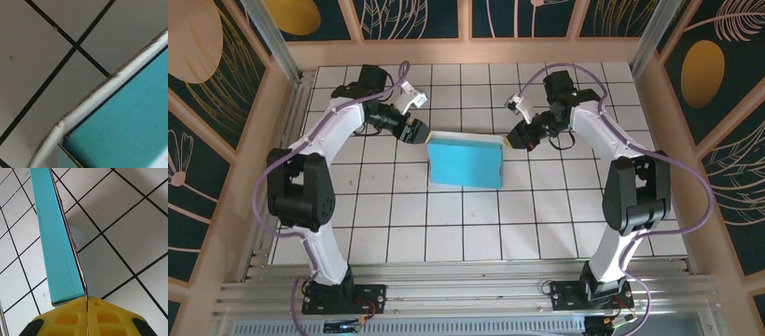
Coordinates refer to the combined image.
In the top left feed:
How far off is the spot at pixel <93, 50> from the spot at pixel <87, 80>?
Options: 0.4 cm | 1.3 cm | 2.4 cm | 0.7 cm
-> 2.4 cm
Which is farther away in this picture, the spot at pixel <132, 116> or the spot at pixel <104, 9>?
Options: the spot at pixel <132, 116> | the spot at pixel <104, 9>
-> the spot at pixel <104, 9>
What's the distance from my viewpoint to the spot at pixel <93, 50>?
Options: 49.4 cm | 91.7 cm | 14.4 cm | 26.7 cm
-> 26.7 cm
